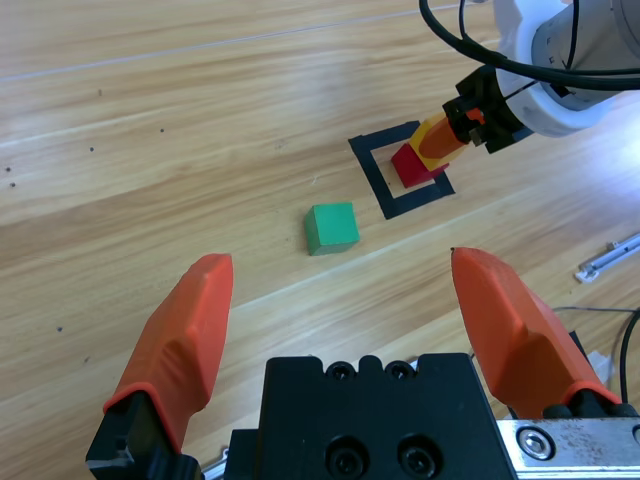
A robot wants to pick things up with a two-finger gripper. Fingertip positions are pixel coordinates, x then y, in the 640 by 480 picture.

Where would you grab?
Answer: [[291, 235], [360, 230]]

